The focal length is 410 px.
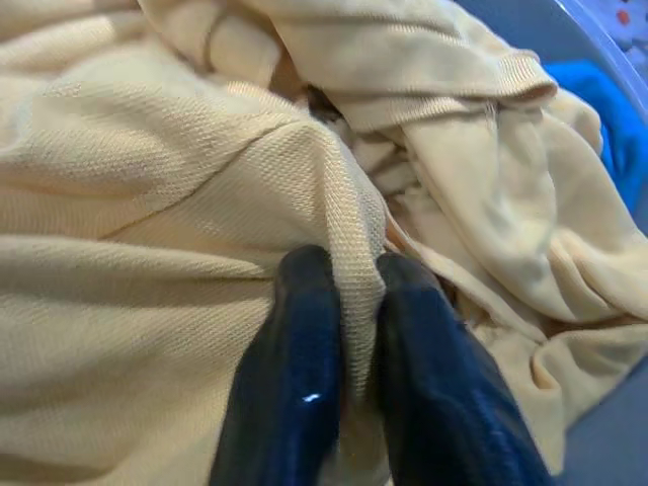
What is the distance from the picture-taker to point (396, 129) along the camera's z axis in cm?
12.0

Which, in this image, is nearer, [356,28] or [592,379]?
[356,28]

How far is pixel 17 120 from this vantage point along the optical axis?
0.270 feet

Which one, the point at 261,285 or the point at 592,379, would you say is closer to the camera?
the point at 261,285

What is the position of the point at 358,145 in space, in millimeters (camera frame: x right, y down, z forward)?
(10, -30, 124)

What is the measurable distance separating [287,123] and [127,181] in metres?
0.04

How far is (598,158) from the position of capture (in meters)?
0.15

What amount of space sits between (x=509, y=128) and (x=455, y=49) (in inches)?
1.23

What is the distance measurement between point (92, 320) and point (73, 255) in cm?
1.4

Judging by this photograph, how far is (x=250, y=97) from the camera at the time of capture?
0.10 m

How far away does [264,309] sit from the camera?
0.09m

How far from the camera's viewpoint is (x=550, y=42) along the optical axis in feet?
0.64

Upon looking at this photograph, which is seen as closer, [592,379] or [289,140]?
[289,140]

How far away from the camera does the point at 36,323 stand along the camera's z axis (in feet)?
0.27

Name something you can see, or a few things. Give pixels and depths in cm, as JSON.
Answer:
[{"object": "yellow shirt", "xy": [151, 203], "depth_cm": 8.8}]

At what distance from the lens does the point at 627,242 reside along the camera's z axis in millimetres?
144

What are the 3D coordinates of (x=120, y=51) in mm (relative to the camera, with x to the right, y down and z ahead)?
(-49, -46, 98)

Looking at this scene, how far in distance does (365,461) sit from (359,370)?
19mm
